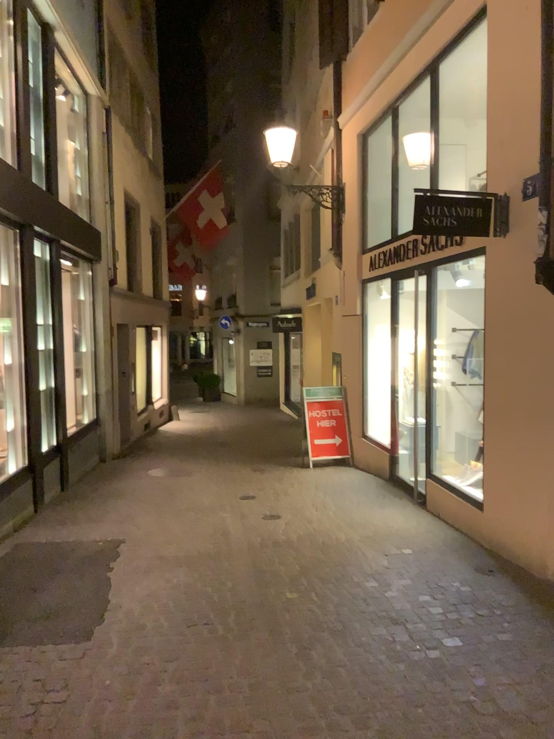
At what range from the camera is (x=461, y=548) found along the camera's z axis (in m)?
4.95

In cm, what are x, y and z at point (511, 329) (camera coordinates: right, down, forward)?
(176, -24, 461)

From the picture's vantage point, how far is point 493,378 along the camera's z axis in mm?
4762

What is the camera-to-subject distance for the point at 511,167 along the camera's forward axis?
4453 mm

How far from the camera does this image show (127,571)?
4512mm

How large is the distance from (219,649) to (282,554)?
1.62 metres

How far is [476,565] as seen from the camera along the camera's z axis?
456 centimetres

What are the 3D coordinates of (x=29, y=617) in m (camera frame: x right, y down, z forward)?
(-1.50, 1.56, 3.73)

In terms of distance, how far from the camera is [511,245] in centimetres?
453

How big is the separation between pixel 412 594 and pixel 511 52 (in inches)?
150

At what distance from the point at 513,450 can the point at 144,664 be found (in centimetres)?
299

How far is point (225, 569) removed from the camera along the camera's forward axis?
4594 mm

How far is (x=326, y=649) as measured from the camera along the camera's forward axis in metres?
3.29

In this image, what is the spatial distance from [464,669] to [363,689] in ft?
1.78

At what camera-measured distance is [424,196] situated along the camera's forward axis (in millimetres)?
4512

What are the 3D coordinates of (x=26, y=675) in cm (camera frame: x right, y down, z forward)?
(-125, 157, 306)
